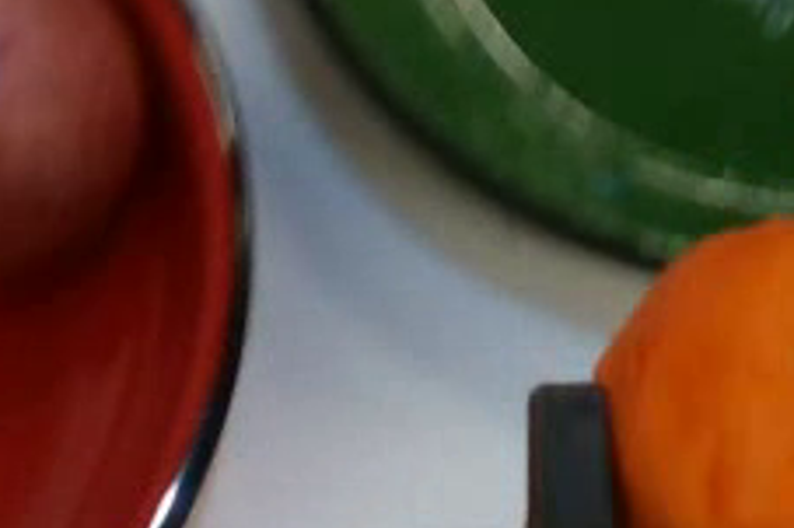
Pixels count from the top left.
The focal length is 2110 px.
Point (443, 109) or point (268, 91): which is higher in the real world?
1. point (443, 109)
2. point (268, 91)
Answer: 1
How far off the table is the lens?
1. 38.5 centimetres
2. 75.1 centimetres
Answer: 1
